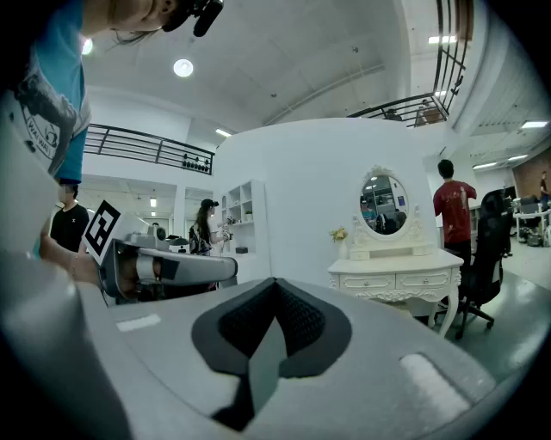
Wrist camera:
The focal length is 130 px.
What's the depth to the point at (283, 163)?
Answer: around 1.77 m
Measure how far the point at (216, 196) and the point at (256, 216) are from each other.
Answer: around 1.85 m
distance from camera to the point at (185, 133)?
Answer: around 3.05 m
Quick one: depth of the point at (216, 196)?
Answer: around 3.10 m
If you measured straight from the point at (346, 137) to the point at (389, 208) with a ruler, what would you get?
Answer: around 0.87 m
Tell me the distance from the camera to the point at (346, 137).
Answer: around 1.20 m
